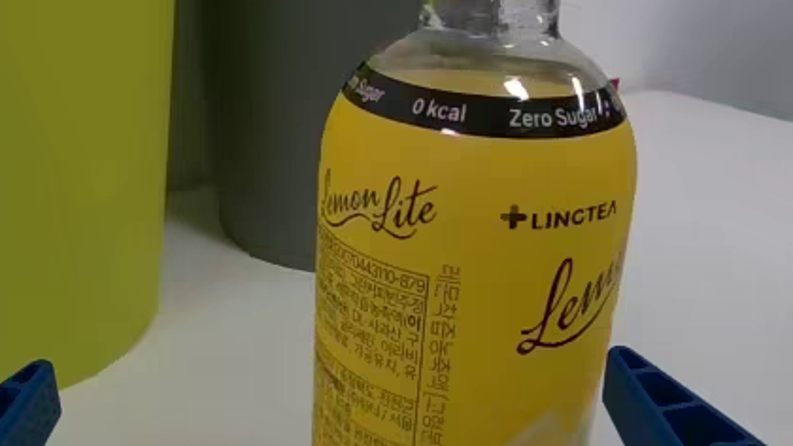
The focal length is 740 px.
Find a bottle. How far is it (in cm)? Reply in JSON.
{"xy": [465, 350], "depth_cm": 13.2}
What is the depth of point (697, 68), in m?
0.82
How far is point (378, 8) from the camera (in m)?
0.35
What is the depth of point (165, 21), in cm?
31.2
